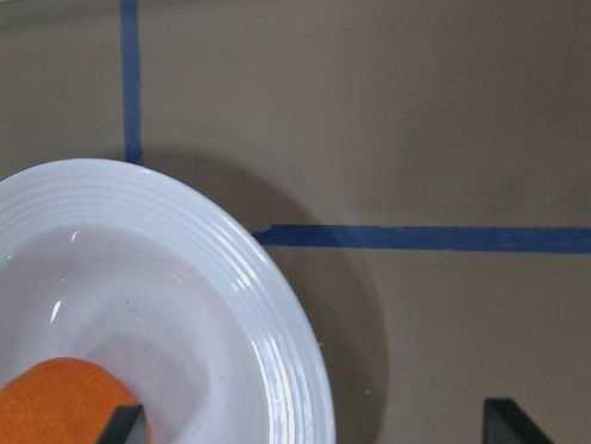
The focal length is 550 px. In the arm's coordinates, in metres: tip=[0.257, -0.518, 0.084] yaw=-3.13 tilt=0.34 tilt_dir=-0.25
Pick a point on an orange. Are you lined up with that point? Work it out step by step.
Orange: at (36, 433)
Going straight down, the gripper lands at: (361, 348)
Error right in the image ≈ -0.127 m
Error up in the image ≈ -0.031 m
Image right, in the arm's axes = (cos(yaw), sin(yaw)) = (cos(-3.13), sin(-3.13)) = (-1.000, -0.012)
Image up, in the arm's axes = (-sin(yaw), cos(yaw)) = (0.012, -1.000)
Move = error right · image right + error up · image up = -0.127 · (-1.000, -0.012) + (-0.031) · (0.012, -1.000) = (0.127, 0.033) m
New position = tip + move = (0.257, -0.518) + (0.127, 0.033) = (0.384, -0.485) m
Length of the move = √(0.127² + 0.033²) = 0.131 m
Lined up (within 0.02 m)? 0.131 ≥ 0.02, so no
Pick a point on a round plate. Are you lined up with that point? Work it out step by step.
Round plate: at (96, 261)
Going straight down, the gripper lands at: (361, 348)
Error right in the image ≈ -0.124 m
Error up in the image ≈ 0.037 m
Image right, in the arm's axes = (cos(yaw), sin(yaw)) = (cos(-3.13), sin(-3.13)) = (-1.000, -0.012)
Image up, in the arm's axes = (-sin(yaw), cos(yaw)) = (0.012, -1.000)
Move = error right · image right + error up · image up = -0.124 · (-1.000, -0.012) + 0.037 · (0.012, -1.000) = (0.124, -0.036) m
New position = tip + move = (0.257, -0.518) + (0.124, -0.036) = (0.381, -0.554) m
Length of the move = √(0.124² + (-0.036)²) = 0.129 m
Lined up (within 0.02 m)? 0.129 ≥ 0.02, so no
